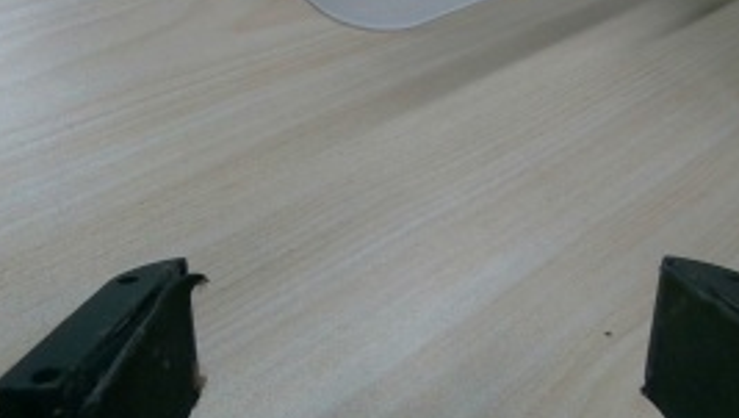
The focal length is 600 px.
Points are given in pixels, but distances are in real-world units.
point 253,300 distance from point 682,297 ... 4.0 in
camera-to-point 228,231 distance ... 6.5 in
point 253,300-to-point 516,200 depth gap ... 1.3 in
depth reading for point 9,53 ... 7.8 in
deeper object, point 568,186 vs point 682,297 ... Point 568,186
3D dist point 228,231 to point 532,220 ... 3.5 in
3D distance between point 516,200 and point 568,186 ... 0.8 in
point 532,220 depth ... 7.1 in
